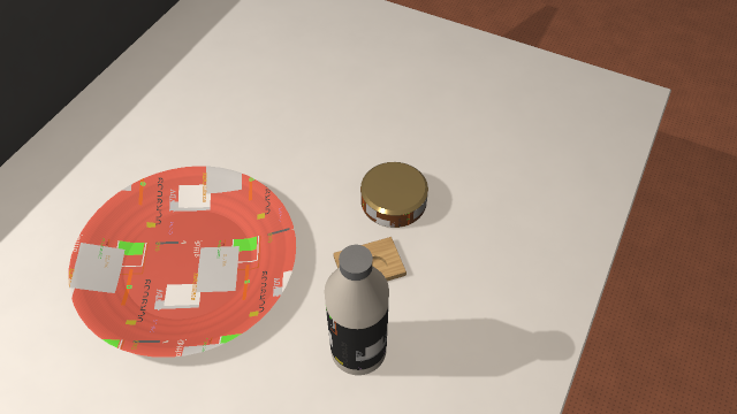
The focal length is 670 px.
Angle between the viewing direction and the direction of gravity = 36°
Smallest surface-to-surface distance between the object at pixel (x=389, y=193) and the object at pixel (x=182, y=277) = 0.092 m
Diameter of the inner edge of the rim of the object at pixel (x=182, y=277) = 0.261 m
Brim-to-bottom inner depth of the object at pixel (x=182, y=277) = 0.022 m
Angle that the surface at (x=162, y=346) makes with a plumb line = 68°
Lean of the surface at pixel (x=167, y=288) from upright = 90°
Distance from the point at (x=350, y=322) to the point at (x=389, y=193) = 0.243 m
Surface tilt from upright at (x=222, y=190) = 68°
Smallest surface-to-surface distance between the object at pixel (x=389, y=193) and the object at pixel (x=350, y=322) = 0.134 m
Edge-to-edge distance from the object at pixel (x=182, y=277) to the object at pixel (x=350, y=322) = 0.072 m
